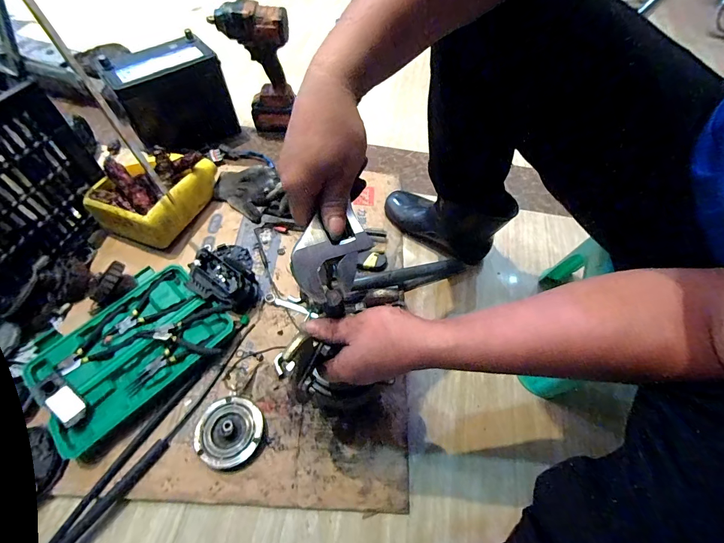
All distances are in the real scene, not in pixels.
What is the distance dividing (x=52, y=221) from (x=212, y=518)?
2.137 feet

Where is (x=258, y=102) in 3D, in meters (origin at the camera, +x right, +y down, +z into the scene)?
(-0.271, -0.439, 0.912)

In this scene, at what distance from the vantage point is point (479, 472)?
54.6cm

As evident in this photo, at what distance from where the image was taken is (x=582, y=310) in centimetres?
28.0

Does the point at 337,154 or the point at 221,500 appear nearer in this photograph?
the point at 337,154

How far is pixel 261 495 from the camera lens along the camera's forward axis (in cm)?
52.2

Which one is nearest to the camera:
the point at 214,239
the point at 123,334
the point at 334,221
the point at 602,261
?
the point at 334,221

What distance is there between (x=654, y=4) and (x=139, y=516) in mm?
1694

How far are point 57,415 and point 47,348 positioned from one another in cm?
13.9

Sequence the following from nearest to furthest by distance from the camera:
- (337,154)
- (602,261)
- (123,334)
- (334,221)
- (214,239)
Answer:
(337,154) → (334,221) → (602,261) → (123,334) → (214,239)

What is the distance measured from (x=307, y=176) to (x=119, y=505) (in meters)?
0.572

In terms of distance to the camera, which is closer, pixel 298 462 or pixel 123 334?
pixel 298 462

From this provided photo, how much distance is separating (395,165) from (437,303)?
40.6 centimetres

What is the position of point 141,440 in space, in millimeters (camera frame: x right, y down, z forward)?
(-349, 266, 553)

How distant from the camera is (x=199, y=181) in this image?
761 mm

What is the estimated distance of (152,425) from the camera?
56.5cm

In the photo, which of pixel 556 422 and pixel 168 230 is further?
pixel 168 230

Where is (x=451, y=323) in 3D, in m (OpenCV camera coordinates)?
(0.077, 0.045, 0.305)

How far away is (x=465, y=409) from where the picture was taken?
1.949 feet

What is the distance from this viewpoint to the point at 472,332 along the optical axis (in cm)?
29.4

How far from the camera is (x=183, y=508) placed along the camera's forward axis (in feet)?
1.710

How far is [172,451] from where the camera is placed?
547mm

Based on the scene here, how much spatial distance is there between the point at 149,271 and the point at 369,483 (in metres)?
0.558
